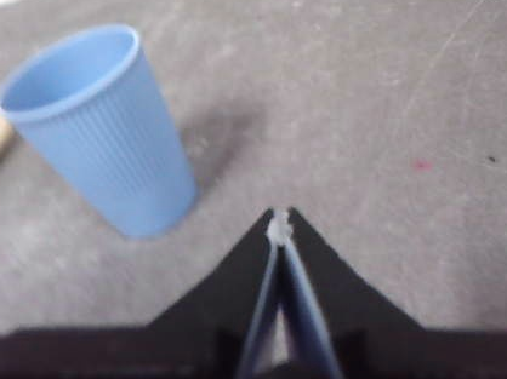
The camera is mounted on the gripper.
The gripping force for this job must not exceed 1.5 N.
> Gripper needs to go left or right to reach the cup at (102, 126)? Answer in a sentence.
Pretty sure it's left.
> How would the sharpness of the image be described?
Soft and somewhat blurry
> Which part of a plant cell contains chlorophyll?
The chloroplast
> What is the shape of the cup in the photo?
The cup is round and tapers from a wide rim to a narrower base.
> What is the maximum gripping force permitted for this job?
The maximum permitted gripping force is 1.5 N.
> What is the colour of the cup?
Light blue
